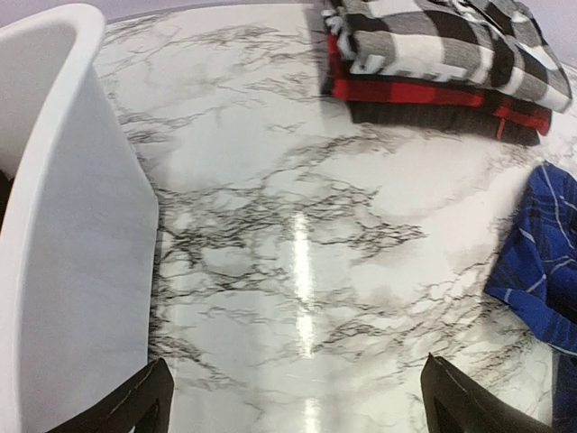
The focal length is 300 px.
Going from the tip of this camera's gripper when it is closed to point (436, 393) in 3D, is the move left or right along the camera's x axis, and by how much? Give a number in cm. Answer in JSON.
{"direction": "right", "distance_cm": 4.5}

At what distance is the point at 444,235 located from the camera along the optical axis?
0.803 ft

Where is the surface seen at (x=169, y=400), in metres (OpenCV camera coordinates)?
(-0.045, 0.064, 0.091)

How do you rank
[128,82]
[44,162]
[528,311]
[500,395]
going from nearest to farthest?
1. [44,162]
2. [528,311]
3. [500,395]
4. [128,82]

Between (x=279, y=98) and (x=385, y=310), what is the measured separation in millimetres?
212

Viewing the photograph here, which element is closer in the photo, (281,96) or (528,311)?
(528,311)

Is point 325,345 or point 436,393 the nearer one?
point 436,393

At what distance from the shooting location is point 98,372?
12.4cm

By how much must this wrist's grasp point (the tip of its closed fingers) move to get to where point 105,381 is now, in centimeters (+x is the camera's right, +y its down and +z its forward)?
(-10.4, 3.4, 3.6)

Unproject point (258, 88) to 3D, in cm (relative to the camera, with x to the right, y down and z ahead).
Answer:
(-3.5, -13.1, 27.9)

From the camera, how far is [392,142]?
270mm

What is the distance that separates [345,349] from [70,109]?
0.729 ft

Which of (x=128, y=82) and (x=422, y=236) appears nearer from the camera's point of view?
(x=422, y=236)

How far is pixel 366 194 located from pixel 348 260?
5.9cm

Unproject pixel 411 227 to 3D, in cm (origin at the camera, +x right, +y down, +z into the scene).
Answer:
(9.9, 0.4, 24.5)

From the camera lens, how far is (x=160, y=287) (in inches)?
8.49

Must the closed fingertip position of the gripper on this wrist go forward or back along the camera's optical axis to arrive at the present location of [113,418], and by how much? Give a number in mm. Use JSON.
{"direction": "back", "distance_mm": 36}

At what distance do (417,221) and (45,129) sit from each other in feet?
0.849

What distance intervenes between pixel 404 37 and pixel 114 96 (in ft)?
0.935

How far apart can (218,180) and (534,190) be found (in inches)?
12.61

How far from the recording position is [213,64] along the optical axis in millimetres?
287

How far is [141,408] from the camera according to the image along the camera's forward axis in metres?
0.072

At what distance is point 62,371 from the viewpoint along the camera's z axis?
94 millimetres

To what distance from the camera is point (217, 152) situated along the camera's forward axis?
0.834ft

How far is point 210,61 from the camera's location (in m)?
0.288

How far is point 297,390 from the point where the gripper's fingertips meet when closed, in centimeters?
12.8

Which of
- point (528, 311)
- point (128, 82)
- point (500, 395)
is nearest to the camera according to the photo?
point (528, 311)
